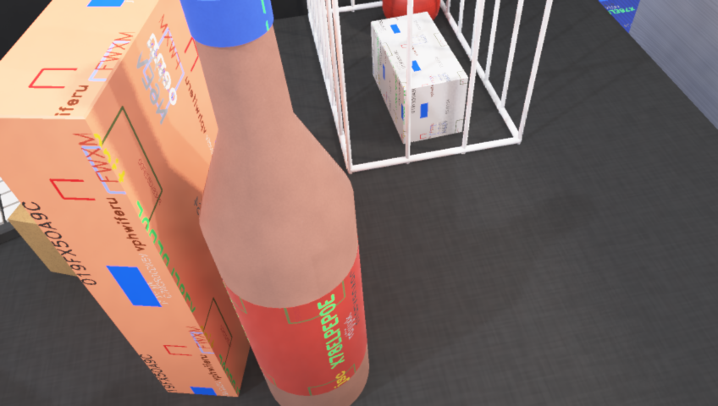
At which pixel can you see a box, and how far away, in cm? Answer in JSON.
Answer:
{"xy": [428, 77], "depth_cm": 52.3}

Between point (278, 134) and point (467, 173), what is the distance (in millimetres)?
338

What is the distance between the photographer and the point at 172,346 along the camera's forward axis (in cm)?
34.7

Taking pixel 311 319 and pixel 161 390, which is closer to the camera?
pixel 311 319

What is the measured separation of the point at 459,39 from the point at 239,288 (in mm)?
501

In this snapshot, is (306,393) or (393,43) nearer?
(306,393)

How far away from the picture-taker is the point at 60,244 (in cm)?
27.0

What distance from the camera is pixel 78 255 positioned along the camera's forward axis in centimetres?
27.7

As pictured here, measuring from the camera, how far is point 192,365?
36.7cm

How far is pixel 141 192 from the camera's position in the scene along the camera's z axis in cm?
25.0

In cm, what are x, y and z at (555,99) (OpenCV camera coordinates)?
(21.1, -11.1, 59.9)

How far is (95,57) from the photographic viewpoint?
9.07 inches

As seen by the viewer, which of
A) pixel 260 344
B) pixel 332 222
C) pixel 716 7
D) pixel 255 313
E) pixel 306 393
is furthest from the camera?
pixel 716 7

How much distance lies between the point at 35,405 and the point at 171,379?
110mm

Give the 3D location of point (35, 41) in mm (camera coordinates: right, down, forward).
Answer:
(-139, -69, 241)

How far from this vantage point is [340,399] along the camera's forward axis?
1.239 ft

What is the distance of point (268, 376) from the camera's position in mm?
359

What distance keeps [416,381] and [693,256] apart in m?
0.255
